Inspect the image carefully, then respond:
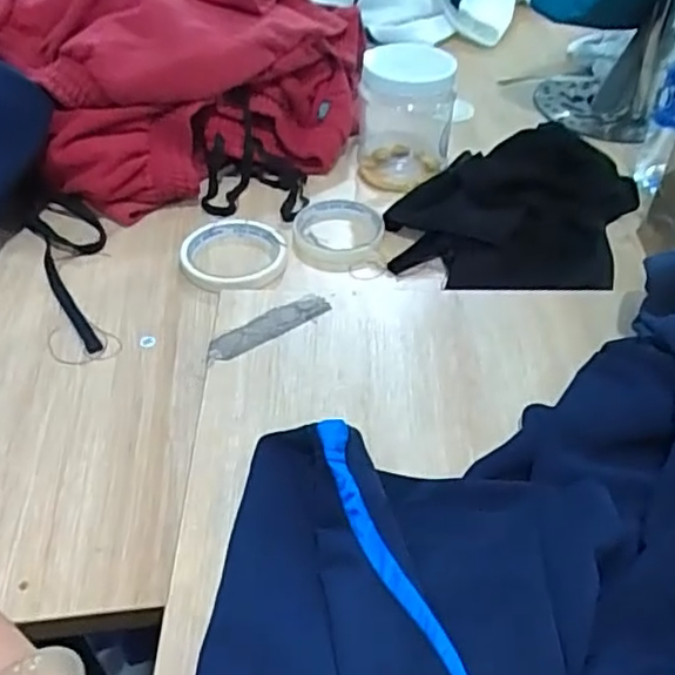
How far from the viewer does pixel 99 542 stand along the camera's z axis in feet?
1.487

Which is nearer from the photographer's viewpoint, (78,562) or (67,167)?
(78,562)

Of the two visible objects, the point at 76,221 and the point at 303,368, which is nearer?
the point at 303,368

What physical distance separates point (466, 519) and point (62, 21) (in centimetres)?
59.6

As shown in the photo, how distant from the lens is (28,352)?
57.5 centimetres

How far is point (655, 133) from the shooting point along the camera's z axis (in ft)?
2.326

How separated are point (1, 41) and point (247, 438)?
20.20 inches

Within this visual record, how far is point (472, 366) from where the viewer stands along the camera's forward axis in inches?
19.99

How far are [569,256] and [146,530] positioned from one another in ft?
1.409

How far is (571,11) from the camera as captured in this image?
75.1 centimetres

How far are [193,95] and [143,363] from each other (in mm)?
283

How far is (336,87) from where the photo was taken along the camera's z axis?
31.15 inches

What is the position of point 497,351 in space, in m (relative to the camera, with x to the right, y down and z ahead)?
(0.116, 0.010, 0.516)

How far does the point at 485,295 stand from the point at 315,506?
0.790 feet

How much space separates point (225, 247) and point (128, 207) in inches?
4.18

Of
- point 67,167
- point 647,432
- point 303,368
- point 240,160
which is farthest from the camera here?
point 240,160

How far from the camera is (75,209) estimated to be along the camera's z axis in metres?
0.697

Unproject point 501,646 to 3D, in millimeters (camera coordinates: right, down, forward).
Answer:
(79, 149, 345)

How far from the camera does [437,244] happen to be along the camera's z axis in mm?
665

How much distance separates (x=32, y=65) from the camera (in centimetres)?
69.1

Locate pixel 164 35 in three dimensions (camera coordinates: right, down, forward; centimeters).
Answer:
(-16.1, -28.2, 66.9)

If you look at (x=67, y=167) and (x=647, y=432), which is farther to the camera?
(x=67, y=167)

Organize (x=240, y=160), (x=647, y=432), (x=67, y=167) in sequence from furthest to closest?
(x=240, y=160) → (x=67, y=167) → (x=647, y=432)
